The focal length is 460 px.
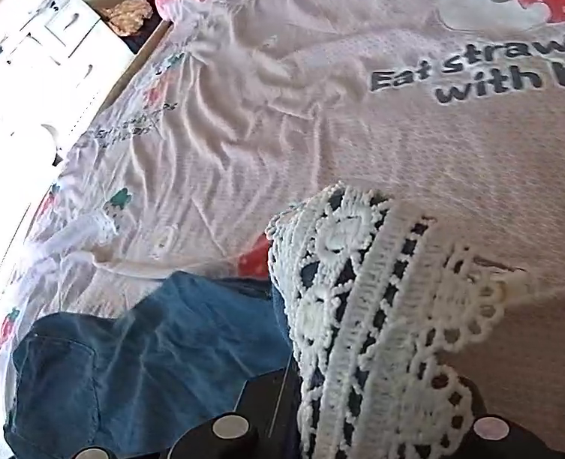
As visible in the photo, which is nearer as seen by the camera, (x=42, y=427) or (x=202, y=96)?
(x=42, y=427)

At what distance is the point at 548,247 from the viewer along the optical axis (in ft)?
0.57

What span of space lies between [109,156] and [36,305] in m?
0.25

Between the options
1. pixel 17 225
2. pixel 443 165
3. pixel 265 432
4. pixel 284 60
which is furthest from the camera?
pixel 17 225

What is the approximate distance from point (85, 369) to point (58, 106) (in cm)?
150.4

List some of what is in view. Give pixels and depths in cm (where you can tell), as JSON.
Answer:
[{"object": "denim", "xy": [154, 362], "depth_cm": 28.1}, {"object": "lace hem", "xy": [371, 370]}]

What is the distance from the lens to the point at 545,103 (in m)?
0.21

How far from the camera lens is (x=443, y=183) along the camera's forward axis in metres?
0.23

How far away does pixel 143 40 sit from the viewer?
1.75 m

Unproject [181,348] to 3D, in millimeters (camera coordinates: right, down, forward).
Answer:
(-63, 72, 273)

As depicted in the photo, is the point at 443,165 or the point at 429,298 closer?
the point at 429,298

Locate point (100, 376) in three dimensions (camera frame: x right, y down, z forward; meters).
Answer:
(-0.137, 0.106, 0.310)

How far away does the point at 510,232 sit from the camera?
7.50 inches

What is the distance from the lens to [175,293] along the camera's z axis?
291mm

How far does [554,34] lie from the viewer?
23.1 cm

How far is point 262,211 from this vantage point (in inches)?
13.16

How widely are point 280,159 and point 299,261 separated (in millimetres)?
249

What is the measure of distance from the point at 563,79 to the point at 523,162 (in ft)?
0.20
